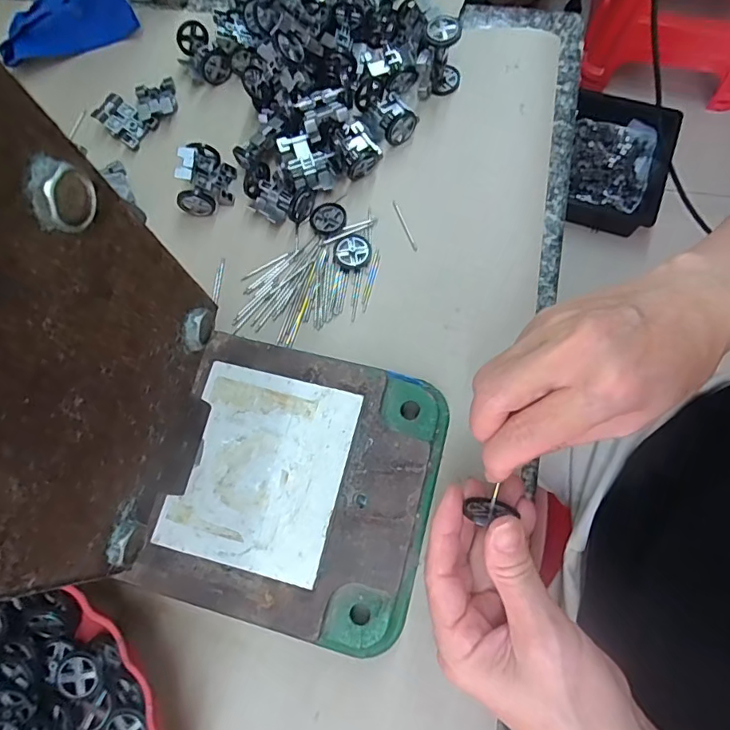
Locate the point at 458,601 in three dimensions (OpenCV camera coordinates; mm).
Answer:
(44, 111, 232)

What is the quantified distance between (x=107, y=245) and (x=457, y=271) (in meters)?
0.290

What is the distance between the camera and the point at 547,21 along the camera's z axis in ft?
1.374

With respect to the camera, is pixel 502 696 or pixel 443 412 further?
pixel 443 412

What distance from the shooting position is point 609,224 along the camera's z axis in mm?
1078

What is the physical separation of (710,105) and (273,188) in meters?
1.290

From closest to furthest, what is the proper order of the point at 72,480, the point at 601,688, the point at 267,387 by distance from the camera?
1. the point at 72,480
2. the point at 601,688
3. the point at 267,387

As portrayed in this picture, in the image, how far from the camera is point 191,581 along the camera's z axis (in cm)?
27.3

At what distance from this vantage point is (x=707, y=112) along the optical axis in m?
1.166

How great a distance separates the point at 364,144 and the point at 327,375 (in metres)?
0.197

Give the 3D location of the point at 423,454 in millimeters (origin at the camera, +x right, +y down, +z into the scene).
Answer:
(34, 51, 283)

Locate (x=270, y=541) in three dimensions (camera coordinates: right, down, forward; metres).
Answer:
(-0.051, 0.095, 0.264)

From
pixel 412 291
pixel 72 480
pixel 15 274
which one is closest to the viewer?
pixel 15 274

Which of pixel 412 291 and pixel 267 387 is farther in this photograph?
pixel 412 291

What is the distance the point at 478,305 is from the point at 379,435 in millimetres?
125

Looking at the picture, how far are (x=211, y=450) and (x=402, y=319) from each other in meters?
0.157

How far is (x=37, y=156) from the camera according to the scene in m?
0.075

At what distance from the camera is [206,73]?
1.363 ft

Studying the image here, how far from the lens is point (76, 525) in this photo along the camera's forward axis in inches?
4.00

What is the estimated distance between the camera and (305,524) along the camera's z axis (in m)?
0.265

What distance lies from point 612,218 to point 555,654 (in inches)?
42.34

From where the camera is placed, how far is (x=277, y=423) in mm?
283

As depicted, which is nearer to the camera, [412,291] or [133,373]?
[133,373]
